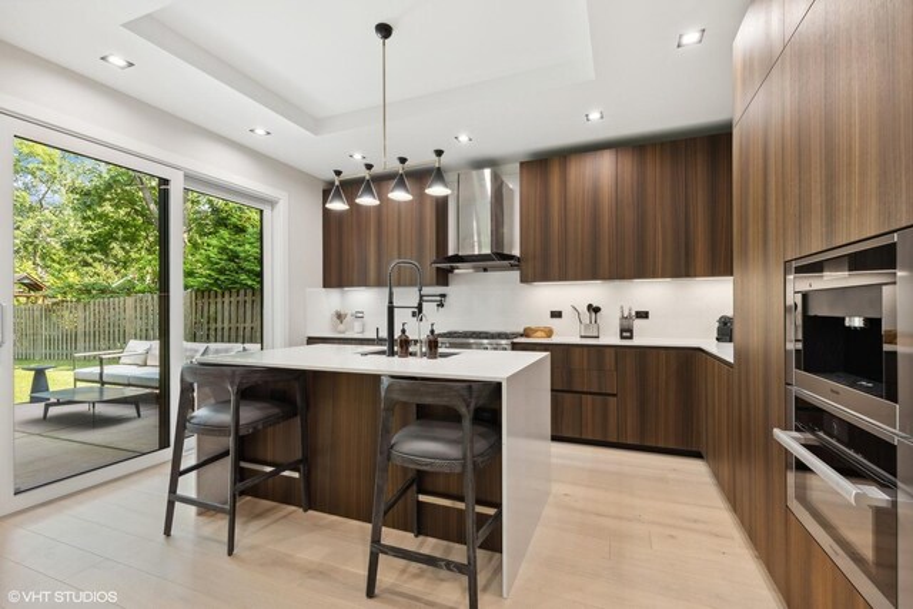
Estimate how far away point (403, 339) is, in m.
2.42
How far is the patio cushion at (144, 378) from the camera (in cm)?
316.6
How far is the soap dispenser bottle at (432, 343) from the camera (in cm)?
229.0
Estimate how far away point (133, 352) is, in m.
3.12
